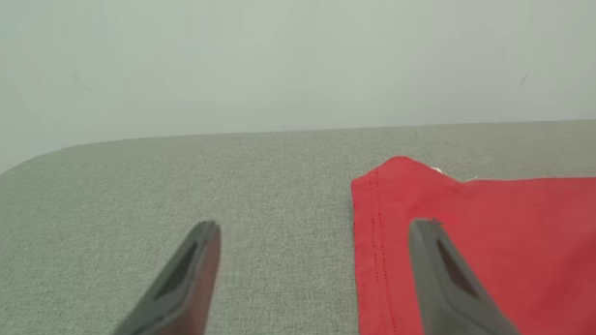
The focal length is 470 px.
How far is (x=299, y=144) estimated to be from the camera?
45.0 centimetres

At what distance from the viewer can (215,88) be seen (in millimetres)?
659

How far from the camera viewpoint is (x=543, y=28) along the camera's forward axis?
611 millimetres

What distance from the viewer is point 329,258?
28.3 centimetres

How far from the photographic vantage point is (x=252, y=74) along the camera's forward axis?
650 millimetres

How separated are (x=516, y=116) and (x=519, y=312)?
49.3 centimetres

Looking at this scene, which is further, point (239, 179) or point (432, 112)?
point (432, 112)

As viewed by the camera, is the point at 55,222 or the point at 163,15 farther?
the point at 163,15

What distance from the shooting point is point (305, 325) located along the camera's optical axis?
9.41 inches

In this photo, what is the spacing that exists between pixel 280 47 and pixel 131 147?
247 mm

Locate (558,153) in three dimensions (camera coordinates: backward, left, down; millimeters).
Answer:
(-387, -220, -12)

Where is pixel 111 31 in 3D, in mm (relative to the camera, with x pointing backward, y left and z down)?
(-634, 240, -175)

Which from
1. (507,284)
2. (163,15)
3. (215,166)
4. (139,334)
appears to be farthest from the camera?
(163,15)

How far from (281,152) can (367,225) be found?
0.151m

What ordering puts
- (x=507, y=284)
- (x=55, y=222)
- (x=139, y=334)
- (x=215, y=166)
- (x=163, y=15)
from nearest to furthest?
(x=139, y=334) < (x=507, y=284) < (x=55, y=222) < (x=215, y=166) < (x=163, y=15)

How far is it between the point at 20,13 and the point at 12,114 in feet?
0.475

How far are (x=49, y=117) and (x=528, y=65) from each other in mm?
668

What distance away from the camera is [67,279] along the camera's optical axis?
0.956 ft

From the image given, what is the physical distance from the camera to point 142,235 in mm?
325

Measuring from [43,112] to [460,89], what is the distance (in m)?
0.585

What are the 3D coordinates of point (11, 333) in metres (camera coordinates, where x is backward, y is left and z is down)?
(-0.253, 0.160, 0.092)

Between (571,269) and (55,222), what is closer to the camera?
(571,269)

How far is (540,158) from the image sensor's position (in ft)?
1.253
